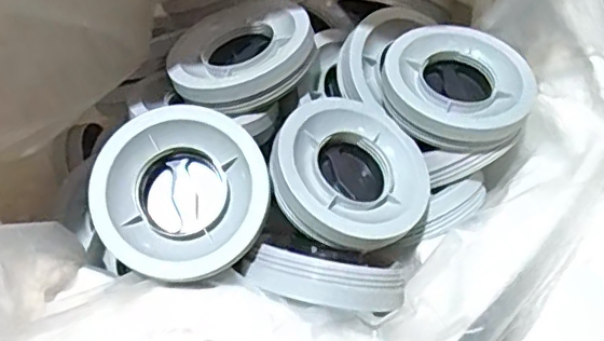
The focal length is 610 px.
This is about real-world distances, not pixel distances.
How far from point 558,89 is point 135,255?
42.2 cm

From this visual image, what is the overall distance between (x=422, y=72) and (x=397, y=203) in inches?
5.11

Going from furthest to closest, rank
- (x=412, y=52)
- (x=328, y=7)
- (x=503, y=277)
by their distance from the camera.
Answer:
(x=328, y=7), (x=412, y=52), (x=503, y=277)

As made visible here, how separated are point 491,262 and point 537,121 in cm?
16.5

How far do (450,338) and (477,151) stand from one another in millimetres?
165

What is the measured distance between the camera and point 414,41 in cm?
56.0

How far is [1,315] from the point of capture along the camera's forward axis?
0.432 metres

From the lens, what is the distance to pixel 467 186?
1.815ft

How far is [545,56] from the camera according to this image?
0.606 meters

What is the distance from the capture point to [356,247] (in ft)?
1.586

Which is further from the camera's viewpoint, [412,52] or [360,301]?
[412,52]

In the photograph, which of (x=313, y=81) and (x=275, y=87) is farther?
(x=313, y=81)

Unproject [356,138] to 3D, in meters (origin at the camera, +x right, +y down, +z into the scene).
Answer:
(0.047, -0.028, 0.532)

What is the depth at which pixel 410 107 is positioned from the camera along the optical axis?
54.1 cm

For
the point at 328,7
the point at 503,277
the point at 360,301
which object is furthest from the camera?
the point at 328,7

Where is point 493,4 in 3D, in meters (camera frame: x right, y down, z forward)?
(0.179, -0.155, 0.575)

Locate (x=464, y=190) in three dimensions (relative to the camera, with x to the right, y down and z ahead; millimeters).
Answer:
(145, 18, 550)

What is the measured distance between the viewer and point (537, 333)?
19.77 inches

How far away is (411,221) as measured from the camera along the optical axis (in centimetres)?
49.3

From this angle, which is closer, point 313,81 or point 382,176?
point 382,176

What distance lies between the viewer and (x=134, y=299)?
472 mm

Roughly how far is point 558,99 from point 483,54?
97 mm

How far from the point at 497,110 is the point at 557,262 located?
0.137m
